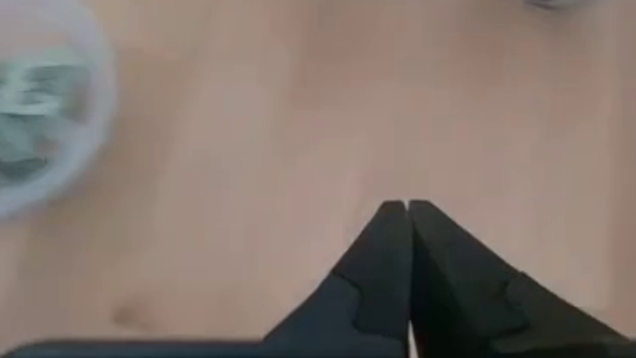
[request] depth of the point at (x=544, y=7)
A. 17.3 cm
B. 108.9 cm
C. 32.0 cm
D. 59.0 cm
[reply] C. 32.0 cm
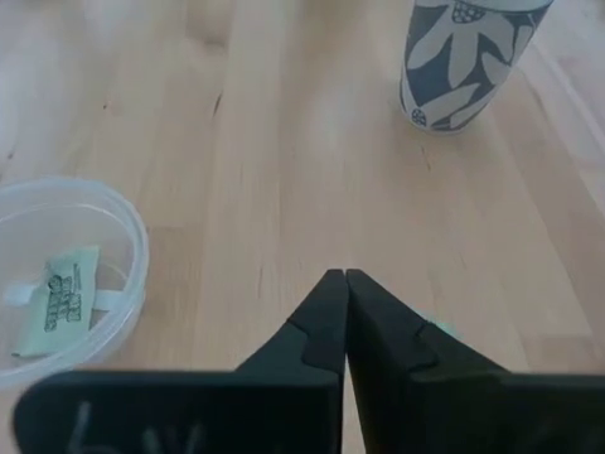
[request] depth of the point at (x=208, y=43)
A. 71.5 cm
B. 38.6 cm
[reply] B. 38.6 cm
